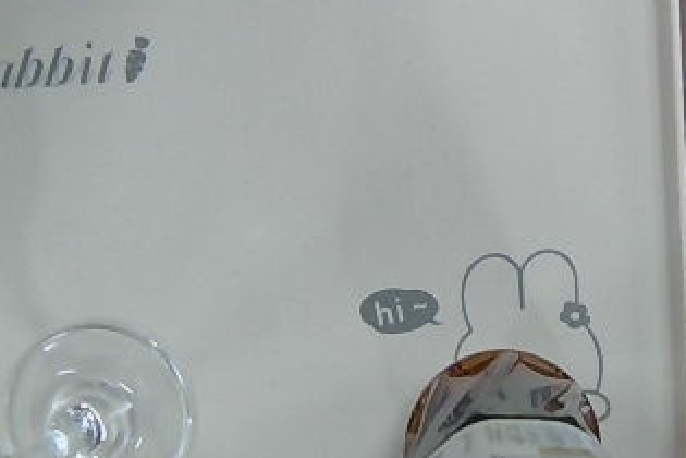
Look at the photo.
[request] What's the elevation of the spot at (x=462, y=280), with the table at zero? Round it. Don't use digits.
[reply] zero inches
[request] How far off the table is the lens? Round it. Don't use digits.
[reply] fourteen inches
